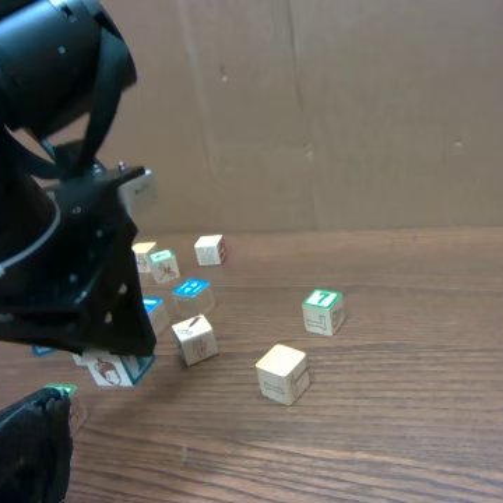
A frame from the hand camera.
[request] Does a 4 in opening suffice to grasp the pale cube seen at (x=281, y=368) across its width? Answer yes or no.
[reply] yes
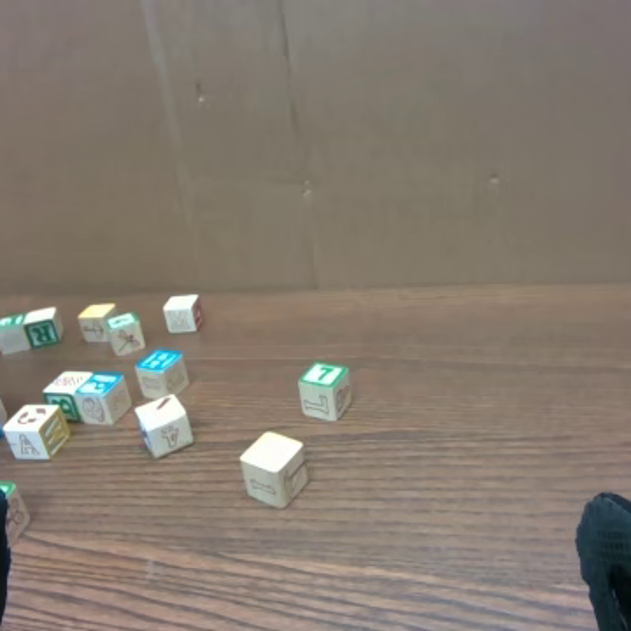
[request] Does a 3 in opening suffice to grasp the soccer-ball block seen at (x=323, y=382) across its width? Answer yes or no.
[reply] yes
